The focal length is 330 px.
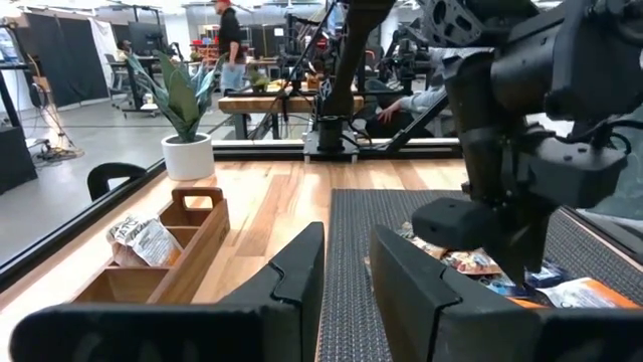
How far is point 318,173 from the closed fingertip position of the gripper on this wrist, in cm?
57.7

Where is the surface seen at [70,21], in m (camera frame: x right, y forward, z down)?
(-2.970, 3.772, -1.904)

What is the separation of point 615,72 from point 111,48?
5.170 meters

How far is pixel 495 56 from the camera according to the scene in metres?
0.242

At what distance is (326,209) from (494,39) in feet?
1.140

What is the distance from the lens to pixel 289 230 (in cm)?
47.3

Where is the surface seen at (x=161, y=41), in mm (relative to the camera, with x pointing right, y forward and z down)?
(-1993, 3945, -1741)

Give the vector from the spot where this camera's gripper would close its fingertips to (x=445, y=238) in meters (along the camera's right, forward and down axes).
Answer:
(0.089, 0.156, 0.026)

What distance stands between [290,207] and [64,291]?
0.306m

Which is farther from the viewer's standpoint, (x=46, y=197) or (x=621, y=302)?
(x=46, y=197)

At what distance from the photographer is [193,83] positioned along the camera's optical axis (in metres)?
0.601

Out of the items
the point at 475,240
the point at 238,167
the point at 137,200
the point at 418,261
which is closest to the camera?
the point at 418,261

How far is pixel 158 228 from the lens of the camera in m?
0.340

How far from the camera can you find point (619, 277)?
355mm

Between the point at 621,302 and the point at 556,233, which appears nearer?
the point at 621,302

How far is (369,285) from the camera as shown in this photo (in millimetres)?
355

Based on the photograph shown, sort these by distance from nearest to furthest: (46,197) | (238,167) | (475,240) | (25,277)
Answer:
1. (475,240)
2. (25,277)
3. (238,167)
4. (46,197)

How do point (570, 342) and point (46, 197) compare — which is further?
point (46, 197)

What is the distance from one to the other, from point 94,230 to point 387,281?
0.535 metres

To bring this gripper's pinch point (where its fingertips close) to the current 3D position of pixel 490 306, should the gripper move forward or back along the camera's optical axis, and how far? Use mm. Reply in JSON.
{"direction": "back", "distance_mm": 54}

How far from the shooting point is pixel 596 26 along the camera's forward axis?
19.2 centimetres

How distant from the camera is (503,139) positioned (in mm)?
260

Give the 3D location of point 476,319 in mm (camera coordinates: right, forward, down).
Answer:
(22, 47, 20)

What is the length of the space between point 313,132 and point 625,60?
68.9 cm

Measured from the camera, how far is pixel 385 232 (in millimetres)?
95

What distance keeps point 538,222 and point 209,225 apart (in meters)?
0.349

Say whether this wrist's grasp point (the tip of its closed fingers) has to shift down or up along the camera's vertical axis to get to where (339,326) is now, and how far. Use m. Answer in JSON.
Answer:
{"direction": "down", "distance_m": 0.113}
